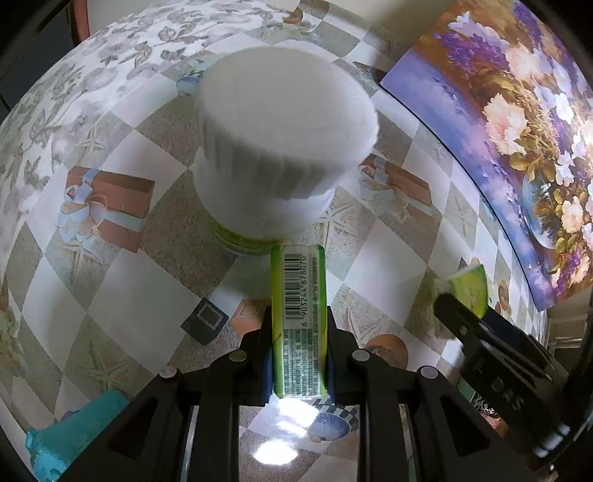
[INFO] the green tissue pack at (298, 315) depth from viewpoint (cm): 8.4
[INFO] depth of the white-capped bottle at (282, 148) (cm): 4.3
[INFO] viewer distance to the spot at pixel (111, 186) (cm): 11.7
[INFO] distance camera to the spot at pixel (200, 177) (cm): 7.0
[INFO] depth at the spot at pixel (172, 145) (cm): 13.4
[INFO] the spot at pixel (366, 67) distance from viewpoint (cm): 22.0
